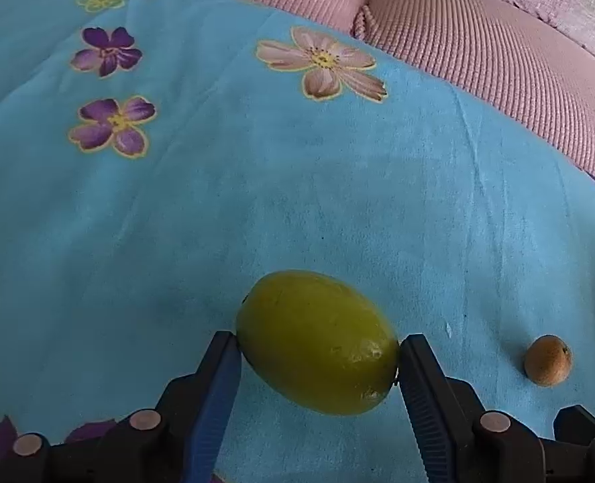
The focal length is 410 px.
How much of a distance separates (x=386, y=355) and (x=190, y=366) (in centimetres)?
6.7

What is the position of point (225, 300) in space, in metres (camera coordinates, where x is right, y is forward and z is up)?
(-0.027, 0.150, -0.022)

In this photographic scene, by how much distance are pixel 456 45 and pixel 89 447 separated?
1.393ft

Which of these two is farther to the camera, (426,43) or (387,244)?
(426,43)

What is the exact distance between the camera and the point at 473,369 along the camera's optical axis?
16.4 cm

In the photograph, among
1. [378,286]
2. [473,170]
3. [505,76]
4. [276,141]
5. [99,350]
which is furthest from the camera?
[505,76]

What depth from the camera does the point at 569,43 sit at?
50.0 centimetres

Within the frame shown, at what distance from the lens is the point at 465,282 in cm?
18.9

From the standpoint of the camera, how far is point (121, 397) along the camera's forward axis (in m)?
0.120

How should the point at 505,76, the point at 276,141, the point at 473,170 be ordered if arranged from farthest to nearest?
the point at 505,76 → the point at 473,170 → the point at 276,141

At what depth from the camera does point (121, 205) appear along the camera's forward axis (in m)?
0.157

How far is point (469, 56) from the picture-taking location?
354mm

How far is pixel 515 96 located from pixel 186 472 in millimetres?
408

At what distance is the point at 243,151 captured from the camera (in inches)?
7.49

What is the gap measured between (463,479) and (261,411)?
3.26 inches

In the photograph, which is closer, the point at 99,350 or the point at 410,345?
the point at 410,345

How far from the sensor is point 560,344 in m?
0.162

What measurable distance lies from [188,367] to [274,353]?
45 millimetres

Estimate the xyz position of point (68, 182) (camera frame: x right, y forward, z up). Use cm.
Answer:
(-9.7, 15.4, 2.4)

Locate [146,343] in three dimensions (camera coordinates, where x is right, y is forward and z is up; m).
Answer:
(-0.052, 0.133, -0.035)

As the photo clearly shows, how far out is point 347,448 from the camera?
13.3cm

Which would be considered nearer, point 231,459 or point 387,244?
point 231,459

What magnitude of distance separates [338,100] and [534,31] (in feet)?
1.458
